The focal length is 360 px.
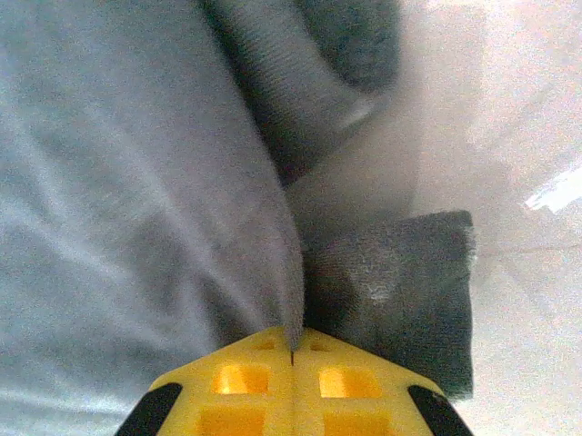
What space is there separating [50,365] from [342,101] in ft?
0.443

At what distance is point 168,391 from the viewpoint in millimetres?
62

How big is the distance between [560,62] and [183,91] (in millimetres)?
81

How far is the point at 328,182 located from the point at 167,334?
0.070 m

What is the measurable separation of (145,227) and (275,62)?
59mm

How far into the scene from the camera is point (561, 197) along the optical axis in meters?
0.079

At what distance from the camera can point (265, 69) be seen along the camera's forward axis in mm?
81

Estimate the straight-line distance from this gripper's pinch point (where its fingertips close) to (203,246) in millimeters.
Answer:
37

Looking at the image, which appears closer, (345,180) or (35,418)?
(345,180)

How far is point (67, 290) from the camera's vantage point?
0.119 meters

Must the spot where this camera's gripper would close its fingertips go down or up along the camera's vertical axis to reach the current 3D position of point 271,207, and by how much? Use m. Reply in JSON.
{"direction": "up", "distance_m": 0.036}

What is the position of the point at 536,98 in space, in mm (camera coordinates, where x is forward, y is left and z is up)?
(74, -52, 25)

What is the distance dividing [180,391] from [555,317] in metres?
0.091

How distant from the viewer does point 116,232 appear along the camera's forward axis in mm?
104

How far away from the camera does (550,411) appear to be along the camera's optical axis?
9.9 centimetres

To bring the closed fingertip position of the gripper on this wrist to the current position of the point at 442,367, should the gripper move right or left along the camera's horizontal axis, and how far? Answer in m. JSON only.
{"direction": "right", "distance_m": 0.037}

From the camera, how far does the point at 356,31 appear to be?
0.076 metres

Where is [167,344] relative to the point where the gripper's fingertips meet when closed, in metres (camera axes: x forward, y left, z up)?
(0.020, 0.040, -0.007)

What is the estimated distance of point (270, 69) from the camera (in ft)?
0.264

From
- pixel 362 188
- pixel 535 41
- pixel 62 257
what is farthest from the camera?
pixel 62 257

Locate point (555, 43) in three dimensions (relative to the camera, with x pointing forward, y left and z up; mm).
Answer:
(70, -52, 34)

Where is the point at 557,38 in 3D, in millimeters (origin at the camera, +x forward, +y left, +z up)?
(69, -53, 35)

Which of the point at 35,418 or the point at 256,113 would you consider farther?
the point at 35,418

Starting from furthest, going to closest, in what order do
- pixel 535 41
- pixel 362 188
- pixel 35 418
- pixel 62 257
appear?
pixel 35 418 > pixel 62 257 > pixel 362 188 > pixel 535 41

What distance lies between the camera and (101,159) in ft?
0.326

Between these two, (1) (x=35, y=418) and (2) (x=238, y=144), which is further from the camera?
(1) (x=35, y=418)

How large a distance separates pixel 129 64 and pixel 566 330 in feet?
0.421
